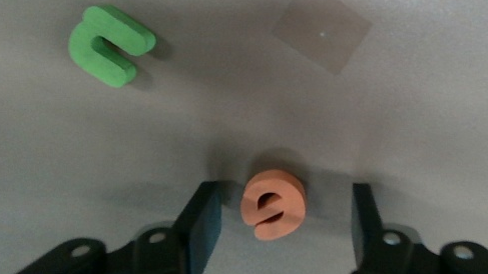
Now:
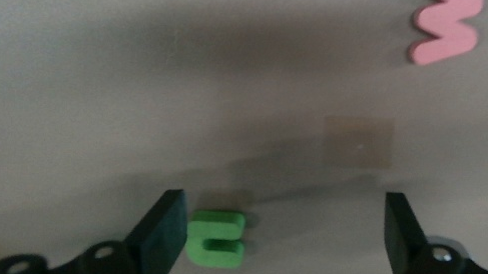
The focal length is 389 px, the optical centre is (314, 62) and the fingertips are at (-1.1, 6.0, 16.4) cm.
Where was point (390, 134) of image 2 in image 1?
[359, 38]
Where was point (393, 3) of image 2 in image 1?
out of view
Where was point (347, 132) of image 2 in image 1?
[318, 10]
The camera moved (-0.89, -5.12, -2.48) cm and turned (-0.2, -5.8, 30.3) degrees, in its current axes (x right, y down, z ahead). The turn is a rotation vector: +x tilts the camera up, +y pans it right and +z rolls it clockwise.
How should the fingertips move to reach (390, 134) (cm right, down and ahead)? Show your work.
Match in image 1: (359, 38)
Lens distortion: small
With the camera's turn undone = (359, 38) rotated by (0.2, 5.8, -30.3) degrees = (379, 6)
Parallax in y = 6 - 134 = -128 px
Pixels from centre = 6 - 62 = -56 px
Depth = (focal length · move down - pixels from centre · move ahead) / parallax = (389 · (-5.12) - (-56) · (-2.48)) / (-128) = (-1991.68 - 138.88) / (-128) = -2130.56 / (-128) = 16.6 cm
Right of the camera = (x - centre x) · depth / focal length = (390 - 314) · 16.6 / 389 = 3.2 cm
Down from the camera = (y - centre y) · depth / focal length = (134 - 62) · 16.6 / 389 = 3.1 cm
Offset = (right, down, depth) - fingertips = (3.2, 3.1, 16.6) - (-1.1, 6.0, 16.4) = (4.3, -2.9, 0.2) cm
Is that point where the fingertips would close? no
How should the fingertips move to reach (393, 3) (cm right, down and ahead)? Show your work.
Match in image 1: out of view, so can't triangulate
Estimated depth ≈ 15.5 cm
Right of the camera = (x - centre x) · depth / focal length = (393 - 314) · 15.5 / 389 = 3.1 cm
Down from the camera = (y - centre y) · depth / focal length = (3 - 62) · 15.5 / 389 = -2.4 cm
Offset = (right, down, depth) - fingertips = (3.1, -2.4, 15.5) - (-1.1, 6.0, 16.4) = (4.2, -8.4, -0.9) cm
Is that point where the fingertips would close? no
